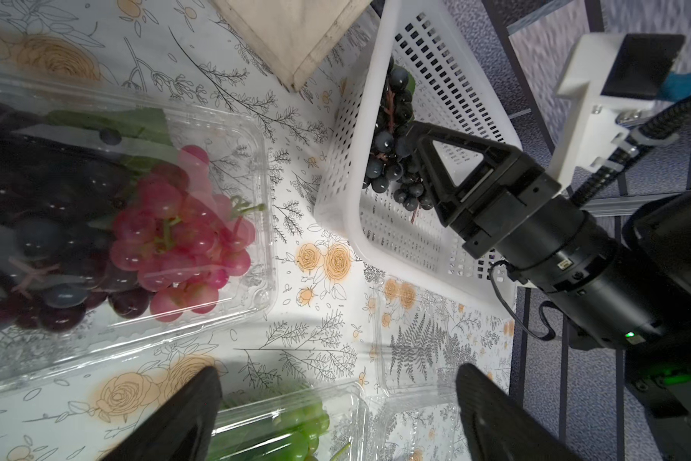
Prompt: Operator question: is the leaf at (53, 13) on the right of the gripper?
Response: no

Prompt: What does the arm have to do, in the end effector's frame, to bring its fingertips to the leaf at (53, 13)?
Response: It's 17.5 cm left, 12.7 cm up and 13.8 cm forward in the gripper's frame.

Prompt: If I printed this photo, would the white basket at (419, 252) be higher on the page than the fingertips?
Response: Yes.

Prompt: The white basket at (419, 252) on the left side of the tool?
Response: no

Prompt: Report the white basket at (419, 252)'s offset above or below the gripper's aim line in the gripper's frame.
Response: It's 12.2 cm down in the gripper's frame.

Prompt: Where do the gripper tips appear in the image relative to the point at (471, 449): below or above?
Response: The gripper tips appear above the point at (471, 449) in the image.

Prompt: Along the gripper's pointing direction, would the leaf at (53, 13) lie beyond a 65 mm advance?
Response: yes

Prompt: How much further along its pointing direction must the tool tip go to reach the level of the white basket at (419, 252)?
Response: The white basket at (419, 252) is 27.9 cm ahead.

